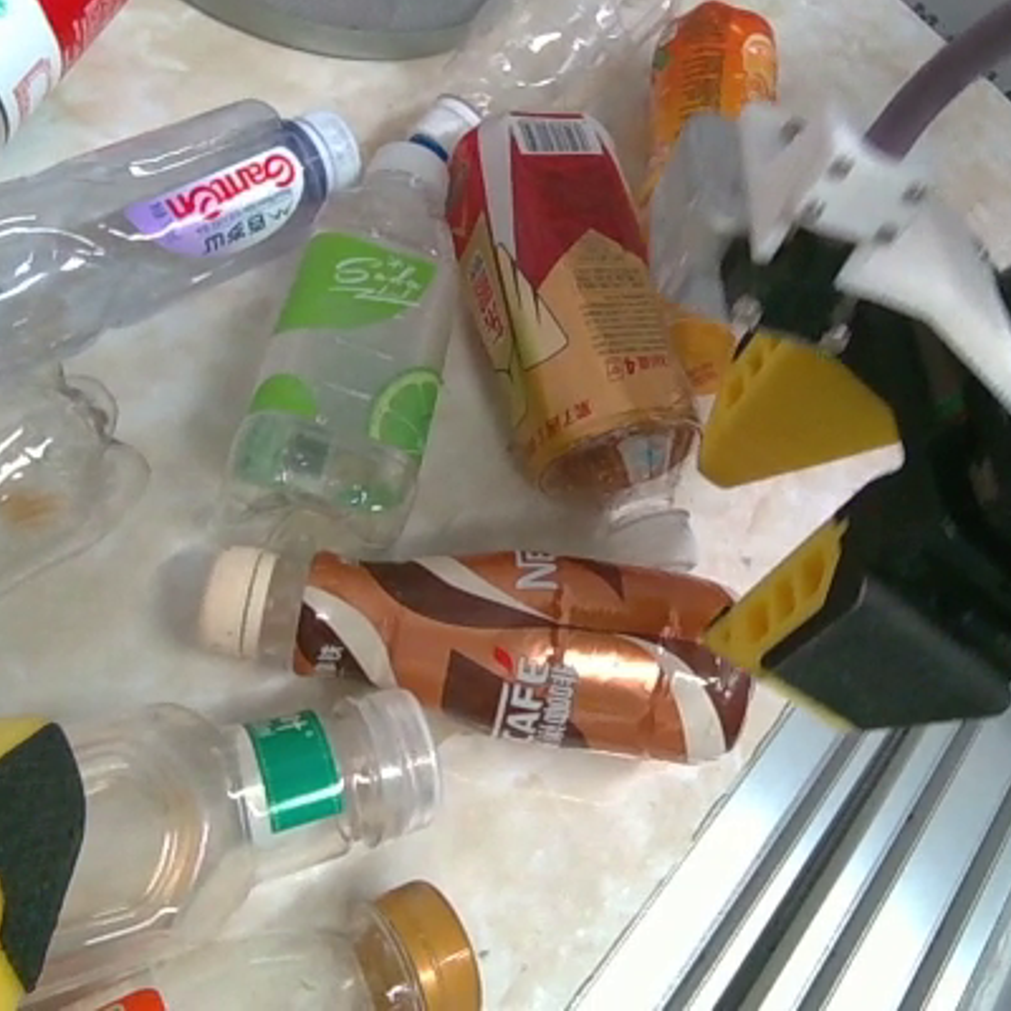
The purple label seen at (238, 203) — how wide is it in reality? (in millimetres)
25
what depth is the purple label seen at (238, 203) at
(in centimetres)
33.2
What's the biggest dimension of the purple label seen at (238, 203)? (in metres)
0.055
